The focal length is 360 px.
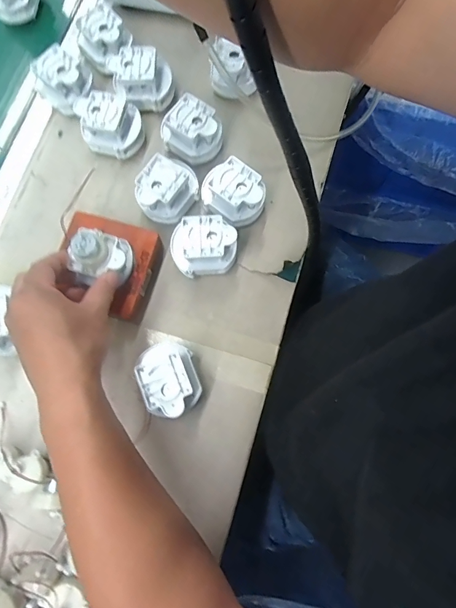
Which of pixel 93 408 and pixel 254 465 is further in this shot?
pixel 254 465

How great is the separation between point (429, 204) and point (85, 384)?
913 millimetres

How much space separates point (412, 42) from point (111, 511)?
1.147ft

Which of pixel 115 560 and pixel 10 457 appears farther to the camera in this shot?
pixel 10 457

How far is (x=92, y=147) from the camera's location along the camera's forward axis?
0.43 m

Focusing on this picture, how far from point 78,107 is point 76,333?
276mm

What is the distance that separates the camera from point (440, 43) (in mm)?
199

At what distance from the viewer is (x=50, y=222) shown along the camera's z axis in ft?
1.40

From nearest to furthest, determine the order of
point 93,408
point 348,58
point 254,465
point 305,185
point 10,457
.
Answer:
point 348,58 → point 93,408 → point 305,185 → point 10,457 → point 254,465

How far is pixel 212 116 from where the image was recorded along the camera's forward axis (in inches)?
15.76

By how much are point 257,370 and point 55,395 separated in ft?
0.65

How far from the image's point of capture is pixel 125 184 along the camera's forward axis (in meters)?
0.44

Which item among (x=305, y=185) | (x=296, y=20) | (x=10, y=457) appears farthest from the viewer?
(x=10, y=457)

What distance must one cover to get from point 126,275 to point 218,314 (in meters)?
0.11

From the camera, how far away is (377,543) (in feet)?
0.78

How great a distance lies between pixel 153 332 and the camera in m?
0.40

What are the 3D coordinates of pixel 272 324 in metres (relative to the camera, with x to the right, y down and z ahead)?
(0.049, 0.023, 0.400)

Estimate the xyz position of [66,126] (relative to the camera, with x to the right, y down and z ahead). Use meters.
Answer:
(-0.202, -0.222, 0.453)

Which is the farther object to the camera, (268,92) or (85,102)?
(85,102)

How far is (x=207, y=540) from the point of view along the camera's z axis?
34.0cm

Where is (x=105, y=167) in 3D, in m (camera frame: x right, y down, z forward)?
(-0.150, -0.167, 0.444)

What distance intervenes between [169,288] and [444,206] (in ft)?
2.59

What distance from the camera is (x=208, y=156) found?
16.86 inches
